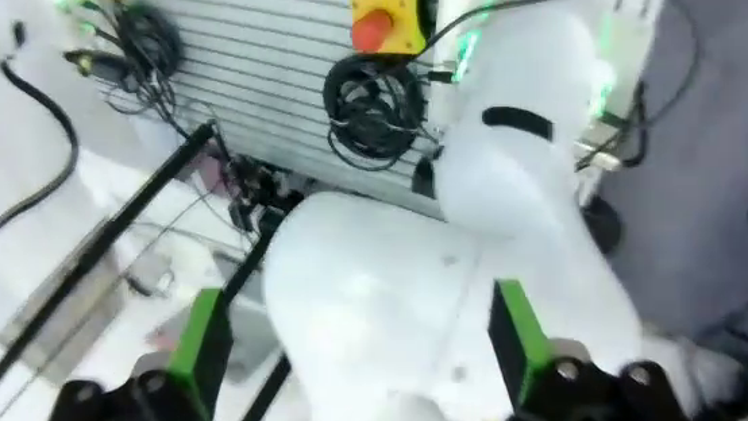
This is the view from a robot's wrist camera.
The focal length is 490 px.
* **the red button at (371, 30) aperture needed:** 41 millimeters.
